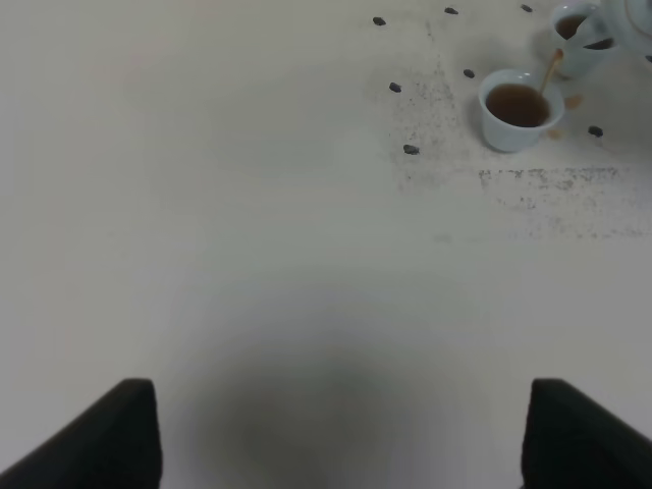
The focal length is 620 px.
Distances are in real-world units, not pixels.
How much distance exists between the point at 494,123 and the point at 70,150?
27.7 cm

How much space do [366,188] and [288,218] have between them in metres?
0.056

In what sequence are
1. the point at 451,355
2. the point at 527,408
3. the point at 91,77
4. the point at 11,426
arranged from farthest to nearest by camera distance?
the point at 91,77 → the point at 451,355 → the point at 11,426 → the point at 527,408

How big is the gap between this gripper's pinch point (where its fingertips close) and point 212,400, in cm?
21.2

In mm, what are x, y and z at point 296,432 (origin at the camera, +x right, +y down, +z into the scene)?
(-18, 93, 314)

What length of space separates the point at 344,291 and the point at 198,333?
87 mm

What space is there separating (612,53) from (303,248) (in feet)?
0.873

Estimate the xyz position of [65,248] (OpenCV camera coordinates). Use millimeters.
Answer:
(-156, 0, 365)

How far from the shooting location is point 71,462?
8.5 centimetres

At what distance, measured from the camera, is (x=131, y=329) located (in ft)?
1.112

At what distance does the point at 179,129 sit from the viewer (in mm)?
423

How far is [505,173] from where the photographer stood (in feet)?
1.378

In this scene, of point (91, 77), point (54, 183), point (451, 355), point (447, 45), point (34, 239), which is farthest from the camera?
point (447, 45)

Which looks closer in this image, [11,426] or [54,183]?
[11,426]

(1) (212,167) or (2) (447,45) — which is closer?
(1) (212,167)

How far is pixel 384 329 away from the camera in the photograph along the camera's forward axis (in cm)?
35.0

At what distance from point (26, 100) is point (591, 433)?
0.436 meters

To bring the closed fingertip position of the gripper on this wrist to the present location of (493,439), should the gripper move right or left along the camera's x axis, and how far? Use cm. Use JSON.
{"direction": "right", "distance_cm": 2.7}

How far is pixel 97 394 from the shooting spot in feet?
1.035

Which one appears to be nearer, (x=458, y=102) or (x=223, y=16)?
(x=458, y=102)

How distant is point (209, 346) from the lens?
0.336 meters

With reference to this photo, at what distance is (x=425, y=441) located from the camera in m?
0.316

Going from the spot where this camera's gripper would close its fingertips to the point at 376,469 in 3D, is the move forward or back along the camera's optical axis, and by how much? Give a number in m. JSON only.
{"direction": "forward", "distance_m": 0.183}

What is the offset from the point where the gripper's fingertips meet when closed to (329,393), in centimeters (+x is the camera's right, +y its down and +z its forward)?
(-0.4, 4.7, 20.3)

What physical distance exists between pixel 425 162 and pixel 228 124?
13.8cm

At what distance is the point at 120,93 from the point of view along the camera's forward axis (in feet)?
1.438

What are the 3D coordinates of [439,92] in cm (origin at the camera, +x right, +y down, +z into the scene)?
(8.0, -11.6, 45.9)
